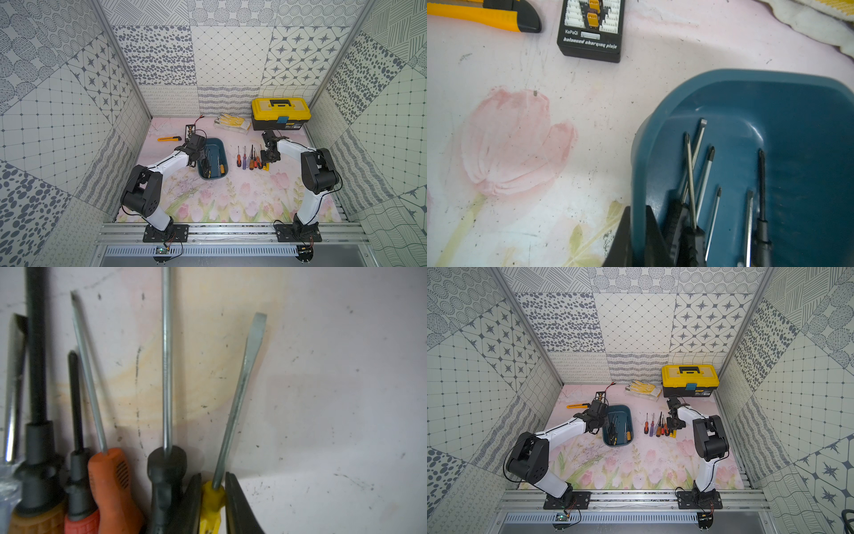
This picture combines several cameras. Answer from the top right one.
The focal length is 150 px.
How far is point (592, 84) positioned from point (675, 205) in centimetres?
14.6

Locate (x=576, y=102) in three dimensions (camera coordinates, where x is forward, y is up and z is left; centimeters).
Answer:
(16.7, 3.0, 6.8)

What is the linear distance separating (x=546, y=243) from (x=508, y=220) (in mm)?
43

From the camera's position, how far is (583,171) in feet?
0.521

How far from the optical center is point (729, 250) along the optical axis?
14.8cm

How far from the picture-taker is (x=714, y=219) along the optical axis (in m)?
0.148

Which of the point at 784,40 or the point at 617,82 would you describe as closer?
the point at 617,82

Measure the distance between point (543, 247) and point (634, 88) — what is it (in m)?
0.178

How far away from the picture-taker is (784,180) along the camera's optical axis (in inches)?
5.72

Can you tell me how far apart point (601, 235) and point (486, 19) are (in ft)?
0.803

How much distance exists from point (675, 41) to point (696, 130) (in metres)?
0.112

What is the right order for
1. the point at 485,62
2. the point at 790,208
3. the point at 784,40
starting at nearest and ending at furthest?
the point at 790,208, the point at 485,62, the point at 784,40

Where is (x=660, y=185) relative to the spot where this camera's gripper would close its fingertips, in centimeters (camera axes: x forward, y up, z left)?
(4.4, 0.2, -2.0)

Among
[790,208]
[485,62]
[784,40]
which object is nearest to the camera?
[790,208]

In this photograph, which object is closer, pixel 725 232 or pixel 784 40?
pixel 725 232

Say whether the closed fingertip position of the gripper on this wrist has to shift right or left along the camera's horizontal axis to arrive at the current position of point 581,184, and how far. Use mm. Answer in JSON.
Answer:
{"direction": "left", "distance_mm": 60}

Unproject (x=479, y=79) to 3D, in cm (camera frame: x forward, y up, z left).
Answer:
(16.1, 5.1, 17.2)

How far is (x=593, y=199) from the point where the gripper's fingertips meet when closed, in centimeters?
7.8

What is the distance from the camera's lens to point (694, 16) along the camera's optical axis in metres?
0.195

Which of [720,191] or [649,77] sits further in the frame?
[649,77]

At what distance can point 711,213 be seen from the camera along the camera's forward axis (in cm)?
14.9

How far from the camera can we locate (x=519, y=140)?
157 mm

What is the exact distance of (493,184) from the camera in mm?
150

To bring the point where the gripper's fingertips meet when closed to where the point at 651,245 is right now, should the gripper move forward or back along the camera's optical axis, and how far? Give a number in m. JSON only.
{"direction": "back", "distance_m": 0.030}

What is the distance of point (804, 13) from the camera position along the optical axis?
19.7 centimetres

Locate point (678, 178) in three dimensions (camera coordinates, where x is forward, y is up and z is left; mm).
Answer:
(143, -42, -38)

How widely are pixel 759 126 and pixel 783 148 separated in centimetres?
2.7
